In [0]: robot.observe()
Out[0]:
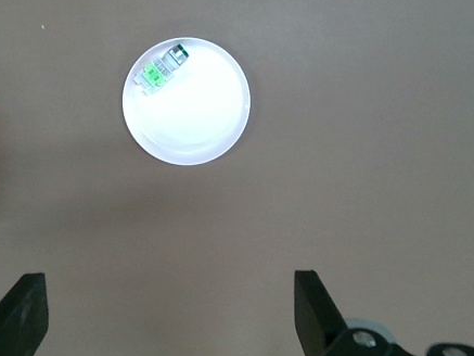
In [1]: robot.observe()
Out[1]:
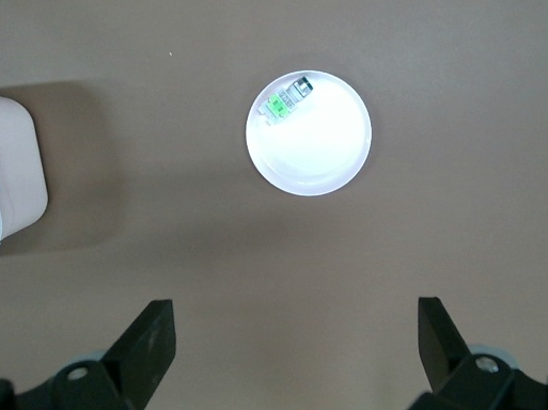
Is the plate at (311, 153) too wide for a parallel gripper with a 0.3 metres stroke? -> No
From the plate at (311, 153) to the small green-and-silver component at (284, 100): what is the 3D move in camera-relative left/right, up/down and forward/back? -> 0.037 metres left / 0.075 metres up / 0.033 metres back
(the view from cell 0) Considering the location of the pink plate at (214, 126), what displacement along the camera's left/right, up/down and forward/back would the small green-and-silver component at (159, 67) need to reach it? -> 0.077 metres right / 0.082 metres down / 0.032 metres forward
